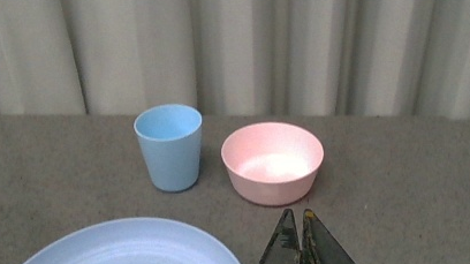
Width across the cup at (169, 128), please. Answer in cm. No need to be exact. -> Maybe 7 cm.
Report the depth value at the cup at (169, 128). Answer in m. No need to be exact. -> The cup at (169, 128) sits about 0.57 m away.
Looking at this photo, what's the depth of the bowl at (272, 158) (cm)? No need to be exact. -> The bowl at (272, 158) sits about 59 cm away.
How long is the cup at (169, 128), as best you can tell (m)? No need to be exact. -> Looks like 0.10 m.
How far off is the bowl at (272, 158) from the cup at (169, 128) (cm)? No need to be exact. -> That's roughly 14 cm.
